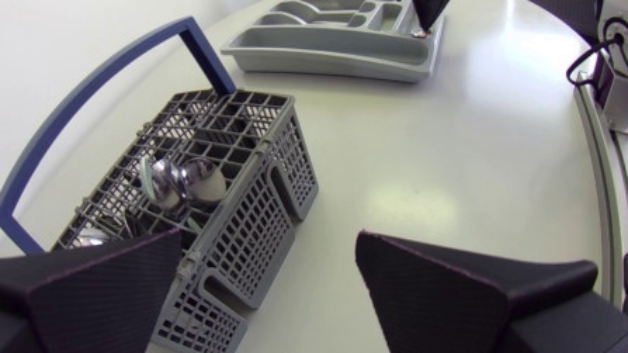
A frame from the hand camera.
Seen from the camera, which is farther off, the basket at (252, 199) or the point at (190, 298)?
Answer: Of the basket at (252, 199) and the point at (190, 298), the one sitting further away is the basket at (252, 199).
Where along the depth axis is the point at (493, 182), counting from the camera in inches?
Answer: The distance from the camera to the point at (493, 182) comes out to 11.7in.
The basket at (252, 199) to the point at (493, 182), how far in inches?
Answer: Straight-line distance, the basket at (252, 199) to the point at (493, 182): 9.7in.
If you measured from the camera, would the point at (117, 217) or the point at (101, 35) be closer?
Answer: Between the point at (101, 35) and the point at (117, 217), the nearer to the camera turns out to be the point at (117, 217).
